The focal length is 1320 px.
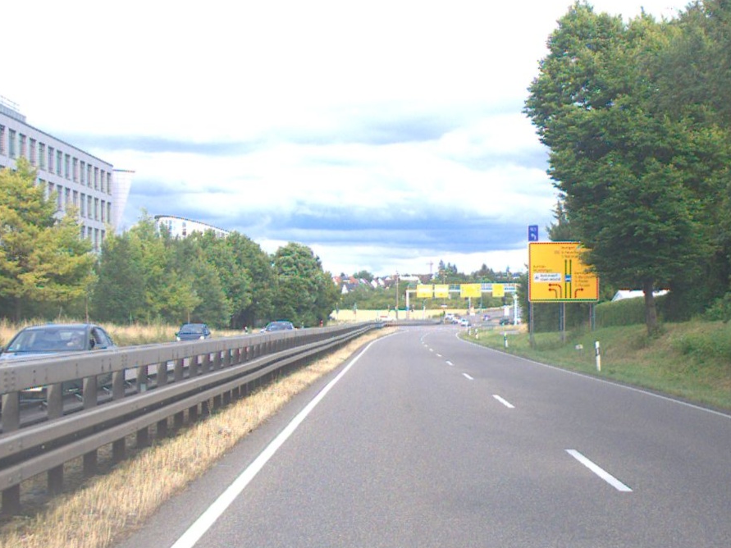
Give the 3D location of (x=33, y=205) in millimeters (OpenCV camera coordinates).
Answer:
(-19821, -3900, 80087)

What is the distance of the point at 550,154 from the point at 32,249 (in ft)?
125

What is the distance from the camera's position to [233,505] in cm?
1094

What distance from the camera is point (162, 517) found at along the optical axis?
10339mm

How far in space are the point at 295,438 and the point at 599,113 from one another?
36169 mm

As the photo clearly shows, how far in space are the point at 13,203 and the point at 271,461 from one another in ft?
223

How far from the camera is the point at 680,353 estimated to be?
1877 inches

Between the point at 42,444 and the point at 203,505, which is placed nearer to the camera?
the point at 42,444

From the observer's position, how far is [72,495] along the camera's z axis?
35.2 feet

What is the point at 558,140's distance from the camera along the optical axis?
174 ft

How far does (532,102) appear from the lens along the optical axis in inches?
2205

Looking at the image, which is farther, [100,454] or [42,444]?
[100,454]

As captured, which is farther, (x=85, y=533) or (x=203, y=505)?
(x=203, y=505)

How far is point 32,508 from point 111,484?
993mm

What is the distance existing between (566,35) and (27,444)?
47.7 meters

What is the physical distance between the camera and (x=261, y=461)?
14.3 m

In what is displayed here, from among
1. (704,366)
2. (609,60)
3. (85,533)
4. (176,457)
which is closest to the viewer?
(85,533)

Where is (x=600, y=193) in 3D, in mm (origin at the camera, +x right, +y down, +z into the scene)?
(9544, -3130, 53724)

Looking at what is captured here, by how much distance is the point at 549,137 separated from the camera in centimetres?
5743

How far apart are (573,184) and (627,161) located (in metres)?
3.13

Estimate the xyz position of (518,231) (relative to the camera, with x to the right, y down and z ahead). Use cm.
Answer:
(879, -232, 7585)

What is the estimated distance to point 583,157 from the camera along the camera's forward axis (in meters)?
52.7

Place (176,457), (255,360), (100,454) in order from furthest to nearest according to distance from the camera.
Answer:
1. (255,360)
2. (176,457)
3. (100,454)
